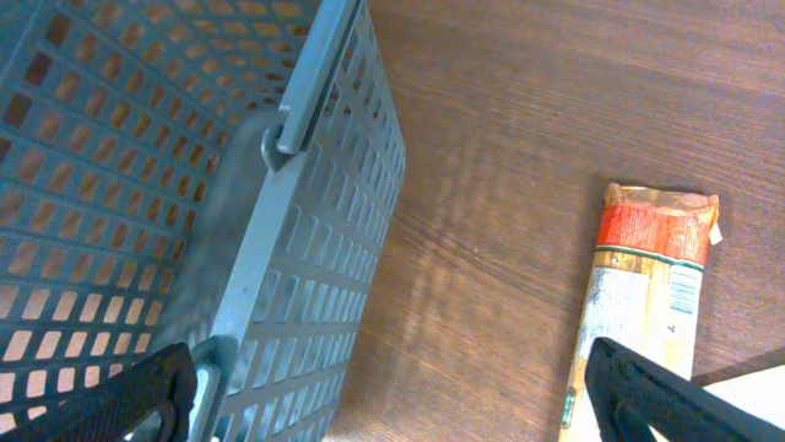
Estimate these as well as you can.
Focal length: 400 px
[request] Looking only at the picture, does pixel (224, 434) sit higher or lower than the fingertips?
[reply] Lower
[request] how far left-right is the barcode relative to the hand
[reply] Right by 24.4cm
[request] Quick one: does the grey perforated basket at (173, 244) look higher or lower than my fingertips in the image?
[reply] Higher
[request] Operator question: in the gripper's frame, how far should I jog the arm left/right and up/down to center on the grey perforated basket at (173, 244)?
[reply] Left by 25.0cm, then down by 14.9cm
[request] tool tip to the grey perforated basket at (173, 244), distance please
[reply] 43.4cm
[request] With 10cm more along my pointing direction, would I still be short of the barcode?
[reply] Yes
